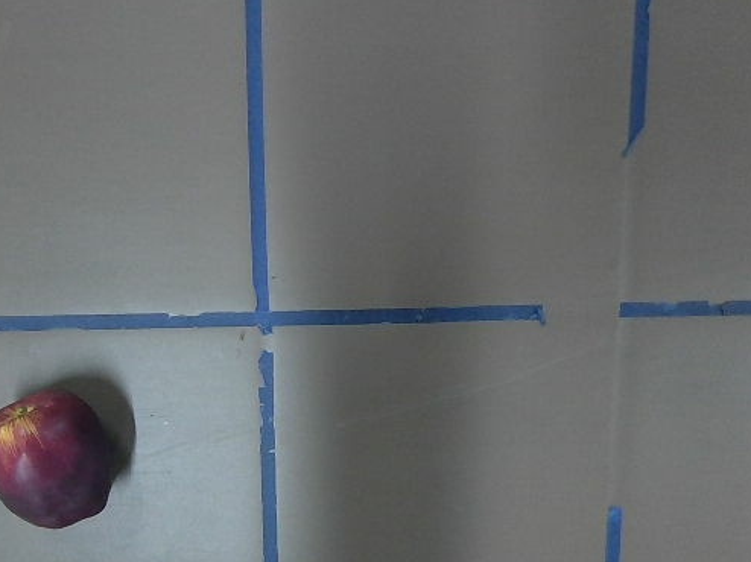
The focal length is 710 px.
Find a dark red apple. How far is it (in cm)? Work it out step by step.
Pixel: (44, 448)
Opposite edges: (18, 400), (78, 520)
Apparent size = √((78 − 18)² + (520 − 400)²) = 134 px
Physical size ≈ 8.3 cm
Depth = focal length × physical size / apparent size = 710 × 8.3 / 134 = 44.0 cm
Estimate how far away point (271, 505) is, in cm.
49.1
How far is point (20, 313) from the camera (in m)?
0.463
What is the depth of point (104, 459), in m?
0.447
